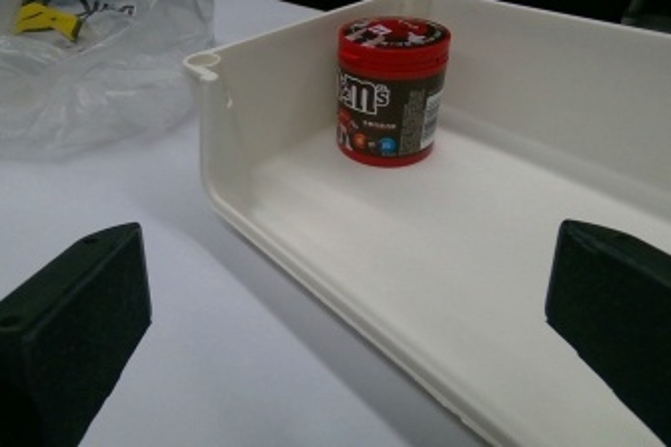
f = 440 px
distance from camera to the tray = 21.9 cm
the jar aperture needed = 5.9 cm
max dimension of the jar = 8.9 cm
